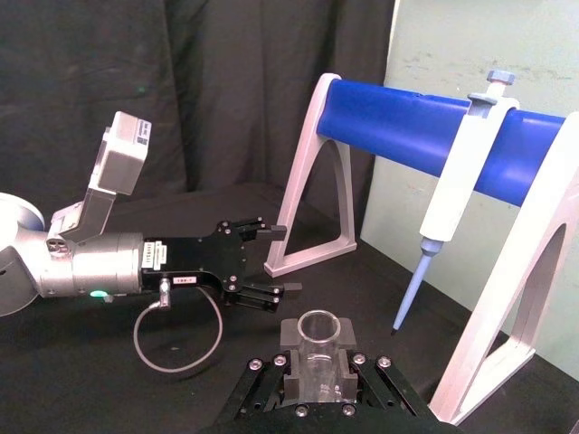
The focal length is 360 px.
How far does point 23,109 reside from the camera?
1.902ft

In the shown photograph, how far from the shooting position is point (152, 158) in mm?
713

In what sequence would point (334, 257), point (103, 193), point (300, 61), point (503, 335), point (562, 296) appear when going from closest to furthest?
point (103, 193) < point (503, 335) < point (334, 257) < point (562, 296) < point (300, 61)

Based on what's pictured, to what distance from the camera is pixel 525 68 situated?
0.618 meters

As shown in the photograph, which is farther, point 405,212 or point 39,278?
point 405,212

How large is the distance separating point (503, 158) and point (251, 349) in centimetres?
31.1

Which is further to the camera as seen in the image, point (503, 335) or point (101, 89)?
point (101, 89)

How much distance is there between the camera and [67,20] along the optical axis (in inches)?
21.86

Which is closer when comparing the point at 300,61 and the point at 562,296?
the point at 562,296

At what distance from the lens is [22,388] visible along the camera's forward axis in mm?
345

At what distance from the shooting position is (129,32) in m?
0.599

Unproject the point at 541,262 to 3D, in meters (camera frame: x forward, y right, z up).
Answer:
(0.323, 0.232, -0.041)

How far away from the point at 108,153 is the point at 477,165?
267mm

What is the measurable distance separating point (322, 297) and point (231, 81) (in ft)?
1.584

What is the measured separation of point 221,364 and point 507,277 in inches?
11.20

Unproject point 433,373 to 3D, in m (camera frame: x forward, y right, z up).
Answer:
(0.393, 0.161, -0.174)

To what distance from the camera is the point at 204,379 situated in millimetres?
359

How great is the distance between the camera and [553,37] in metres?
0.575

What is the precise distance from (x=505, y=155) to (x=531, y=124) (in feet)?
0.092

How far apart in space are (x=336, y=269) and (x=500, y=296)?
11.48 inches

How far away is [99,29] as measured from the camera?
57.8 centimetres

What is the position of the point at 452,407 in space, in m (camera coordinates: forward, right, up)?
(0.308, 0.143, -0.166)

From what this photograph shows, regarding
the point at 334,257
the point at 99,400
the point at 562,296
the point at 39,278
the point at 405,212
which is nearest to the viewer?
the point at 39,278
